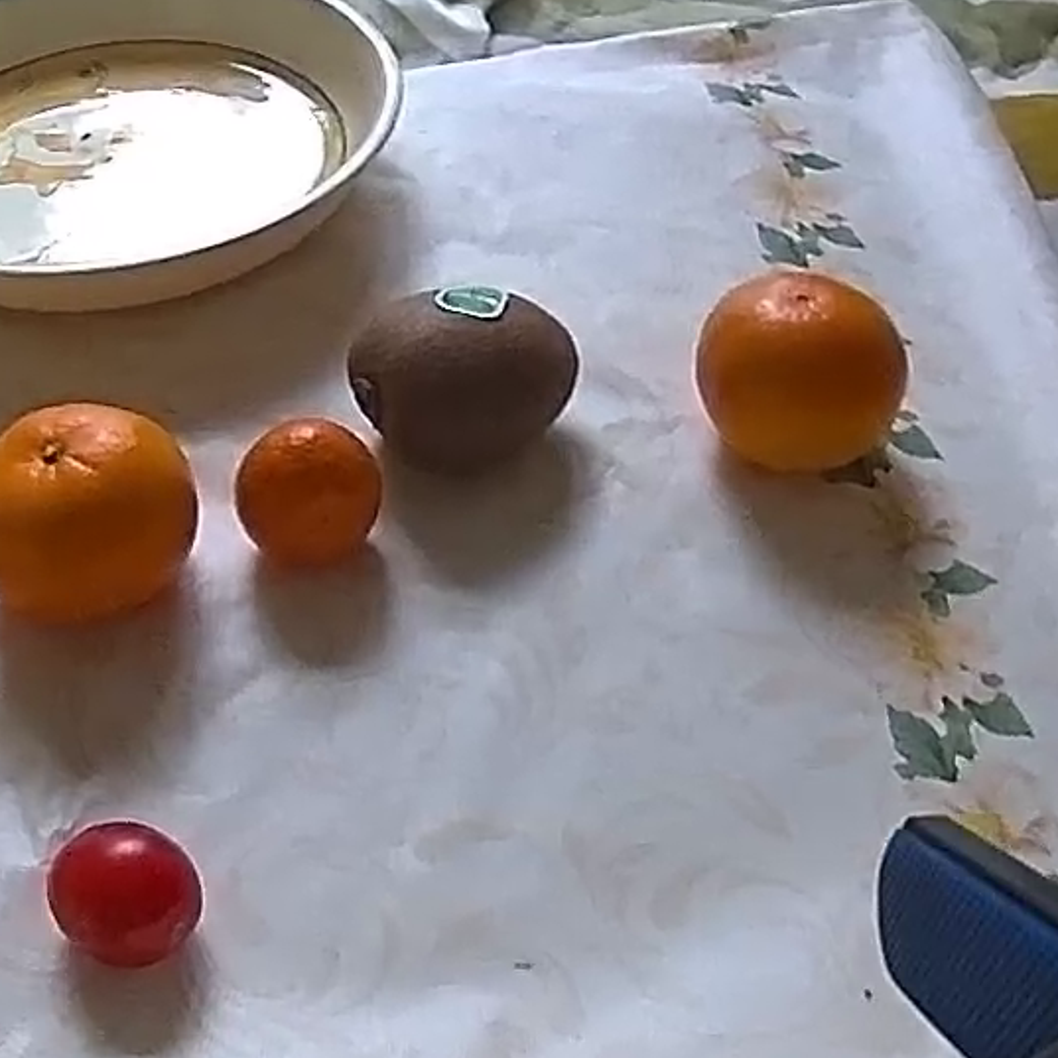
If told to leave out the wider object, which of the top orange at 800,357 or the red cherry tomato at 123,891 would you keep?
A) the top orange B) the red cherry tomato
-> B) the red cherry tomato
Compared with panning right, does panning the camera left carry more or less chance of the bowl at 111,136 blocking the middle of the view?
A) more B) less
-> A) more
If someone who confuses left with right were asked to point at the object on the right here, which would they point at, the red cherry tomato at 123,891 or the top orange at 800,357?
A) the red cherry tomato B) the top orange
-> A) the red cherry tomato
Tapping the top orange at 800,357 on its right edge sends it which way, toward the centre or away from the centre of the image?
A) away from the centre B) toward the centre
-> B) toward the centre
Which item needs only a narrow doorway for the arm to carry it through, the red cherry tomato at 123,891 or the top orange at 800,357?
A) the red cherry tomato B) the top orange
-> A) the red cherry tomato
